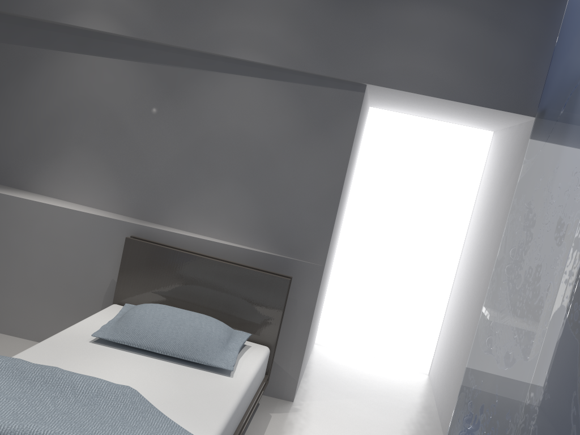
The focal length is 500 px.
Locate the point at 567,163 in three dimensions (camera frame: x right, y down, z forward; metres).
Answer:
(1.17, -0.23, 2.11)

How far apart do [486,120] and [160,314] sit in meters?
2.39

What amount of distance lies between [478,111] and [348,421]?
2037 mm

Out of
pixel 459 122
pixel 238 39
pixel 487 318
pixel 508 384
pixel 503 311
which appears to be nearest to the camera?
pixel 508 384

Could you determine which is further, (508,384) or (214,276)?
(214,276)

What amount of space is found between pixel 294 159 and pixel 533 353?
1648 millimetres

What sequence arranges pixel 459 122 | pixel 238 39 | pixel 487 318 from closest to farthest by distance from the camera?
pixel 487 318, pixel 238 39, pixel 459 122

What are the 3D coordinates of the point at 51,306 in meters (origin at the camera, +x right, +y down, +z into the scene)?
(-1.52, 0.57, 3.19)

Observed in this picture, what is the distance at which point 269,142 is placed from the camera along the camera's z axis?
9.96ft

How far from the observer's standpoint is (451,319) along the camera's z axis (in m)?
3.75

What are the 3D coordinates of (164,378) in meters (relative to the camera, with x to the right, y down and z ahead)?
(-0.57, 0.73, 2.27)

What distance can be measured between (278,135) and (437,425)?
2137 millimetres

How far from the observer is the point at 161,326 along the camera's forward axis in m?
2.52

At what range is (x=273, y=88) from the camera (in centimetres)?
300

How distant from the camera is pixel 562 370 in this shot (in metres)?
1.66

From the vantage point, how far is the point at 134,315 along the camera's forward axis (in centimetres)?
257

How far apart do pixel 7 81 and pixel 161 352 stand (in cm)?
216

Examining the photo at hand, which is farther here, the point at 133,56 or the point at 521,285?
the point at 133,56

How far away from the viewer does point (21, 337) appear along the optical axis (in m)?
3.23

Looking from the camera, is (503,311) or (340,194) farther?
(340,194)

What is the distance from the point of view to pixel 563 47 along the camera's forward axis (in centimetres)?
254

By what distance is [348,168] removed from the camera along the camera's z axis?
3.09 metres

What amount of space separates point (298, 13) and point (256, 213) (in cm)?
119
